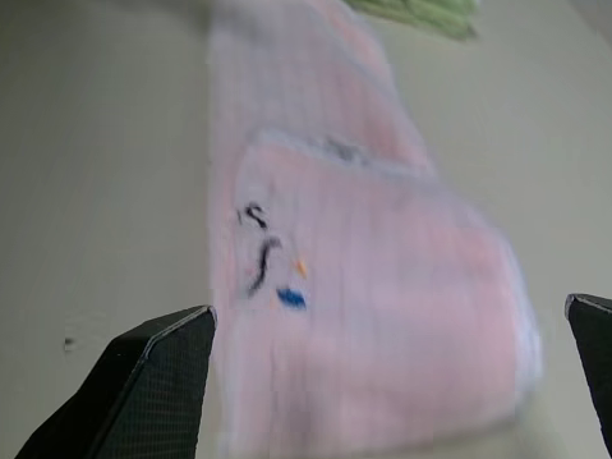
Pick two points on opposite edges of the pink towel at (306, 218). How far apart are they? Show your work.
Physical size ≈ 12.7 cm
Opposite edges: (211, 222), (475, 212)
Size in the image = sqrt((475 - 211)^2 + (222 - 212)^2) = 264 px
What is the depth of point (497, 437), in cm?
21.2
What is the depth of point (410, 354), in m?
0.20
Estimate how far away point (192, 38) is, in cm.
31.0
